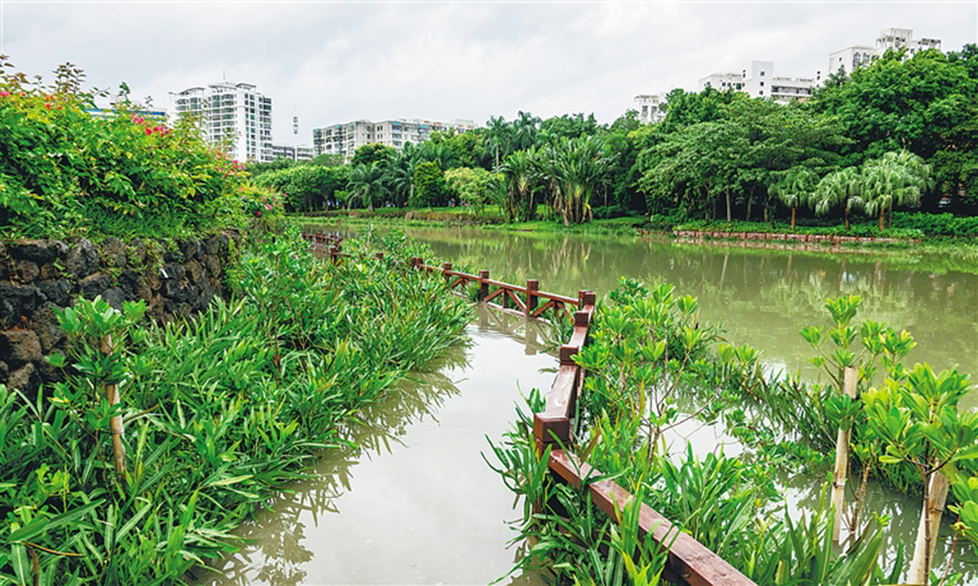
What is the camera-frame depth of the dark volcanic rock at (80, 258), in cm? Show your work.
Edges: (82, 238), (82, 277)
Actual size across the line of sight ≈ 25.8 cm
Size in pixels = 277 − 238 = 39 px
Focal length ≈ 540 px
Depth = focal length × actual size / size in pixels = 540 × 25.8 / 39 = 357.2 cm
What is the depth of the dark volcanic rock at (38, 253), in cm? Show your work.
Edges: (8, 250), (68, 250)
Actual size across the line of sight ≈ 35.4 cm
Size in pixels = 68 − 8 = 60 px
Depth = focal length × actual size / size in pixels = 540 × 35.4 / 60 = 318.6 cm
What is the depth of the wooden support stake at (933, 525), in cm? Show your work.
Edges: (942, 471), (916, 584)
Actual size across the line of sight ≈ 37.2 cm
Size in pixels = √((942 − 916)² + (584 − 471)²) = 116 px
Depth = focal length × actual size / size in pixels = 540 × 37.2 / 116 = 173.2 cm
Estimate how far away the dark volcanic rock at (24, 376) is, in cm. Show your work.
Edges: (6, 378), (39, 378)
Actual size across the line of sight ≈ 18.0 cm
Size in pixels = 39 − 6 = 33 px
Depth = focal length × actual size / size in pixels = 540 × 18.0 / 33 = 294.5 cm
